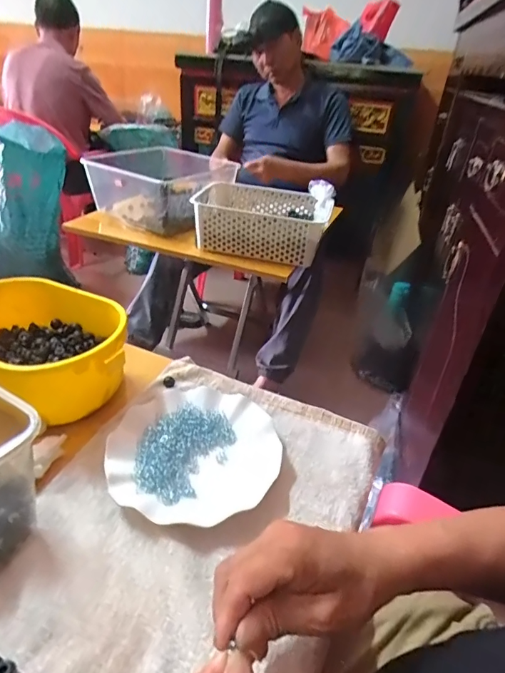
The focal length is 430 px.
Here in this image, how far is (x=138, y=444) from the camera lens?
0.472m

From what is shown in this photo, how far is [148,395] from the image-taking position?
0.553m

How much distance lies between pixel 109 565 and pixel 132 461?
10.4 centimetres

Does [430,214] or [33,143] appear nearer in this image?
[430,214]

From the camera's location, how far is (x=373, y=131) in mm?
1713

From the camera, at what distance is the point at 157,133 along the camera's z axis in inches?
67.95

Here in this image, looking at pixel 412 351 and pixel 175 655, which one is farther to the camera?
pixel 412 351

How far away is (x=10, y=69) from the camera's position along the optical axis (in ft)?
5.613

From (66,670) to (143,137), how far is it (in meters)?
1.793

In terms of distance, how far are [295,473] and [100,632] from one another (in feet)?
0.754

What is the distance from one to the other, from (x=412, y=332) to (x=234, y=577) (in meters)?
1.198

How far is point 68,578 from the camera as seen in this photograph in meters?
0.364

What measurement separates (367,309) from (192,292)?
62.6 centimetres

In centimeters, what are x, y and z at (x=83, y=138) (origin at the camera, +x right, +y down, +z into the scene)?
(-74.8, -87.8, 188.7)

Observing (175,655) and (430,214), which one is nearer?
(175,655)

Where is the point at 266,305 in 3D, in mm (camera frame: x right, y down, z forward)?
(41, -92, 1266)

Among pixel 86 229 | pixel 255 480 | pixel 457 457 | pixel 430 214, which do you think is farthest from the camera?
pixel 430 214

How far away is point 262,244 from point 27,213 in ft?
3.330

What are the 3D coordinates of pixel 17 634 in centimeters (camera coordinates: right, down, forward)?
(-17.9, 22.8, 32.4)

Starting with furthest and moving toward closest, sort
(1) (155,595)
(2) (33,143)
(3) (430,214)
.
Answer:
(2) (33,143)
(3) (430,214)
(1) (155,595)

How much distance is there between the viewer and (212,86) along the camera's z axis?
169.0 cm

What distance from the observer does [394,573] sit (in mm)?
297

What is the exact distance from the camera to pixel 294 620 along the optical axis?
27.1 cm
